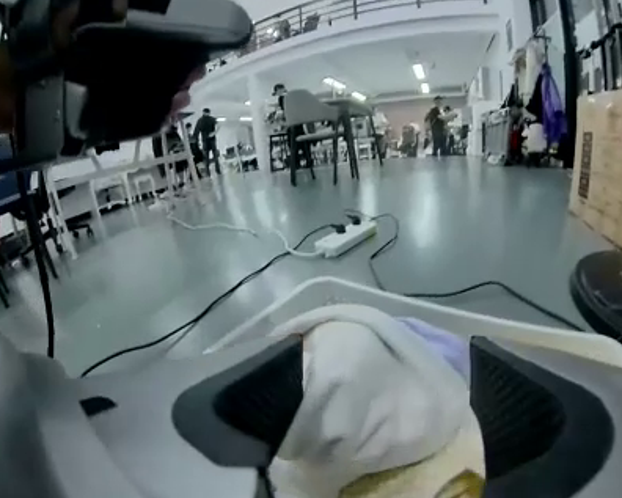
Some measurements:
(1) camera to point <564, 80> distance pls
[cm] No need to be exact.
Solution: 116 centimeters
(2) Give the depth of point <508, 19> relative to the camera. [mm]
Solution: 1778 millimeters
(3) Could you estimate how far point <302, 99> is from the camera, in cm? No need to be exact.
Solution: 172 centimeters
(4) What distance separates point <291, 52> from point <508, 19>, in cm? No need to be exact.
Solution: 449 centimeters
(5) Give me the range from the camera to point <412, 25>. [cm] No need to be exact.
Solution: 312 centimeters
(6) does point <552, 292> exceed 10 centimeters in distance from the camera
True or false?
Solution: true
